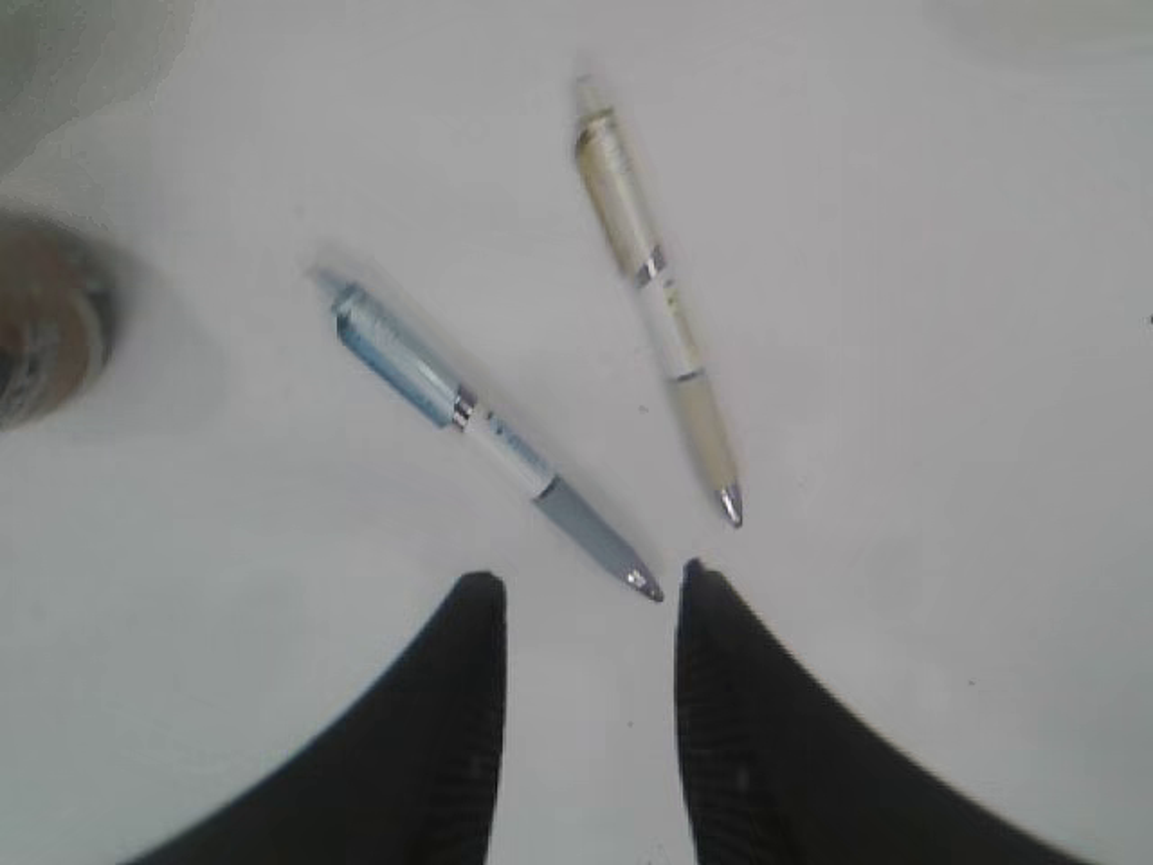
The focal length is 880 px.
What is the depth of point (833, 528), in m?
0.300
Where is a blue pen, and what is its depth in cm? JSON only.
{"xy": [487, 435], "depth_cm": 27.0}
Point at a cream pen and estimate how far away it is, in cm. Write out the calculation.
Pixel: (654, 300)
Edges: (576, 86), (734, 526)
Span in pixels = √((734 - 576)² + (526 - 86)²) = 468 px
Actual span ≈ 14.6 cm
Depth = focal length × actual span / span in pixels = 880 × 14.6 / 468 = 27.5 cm
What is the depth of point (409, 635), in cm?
27.8
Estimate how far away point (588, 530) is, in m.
0.276
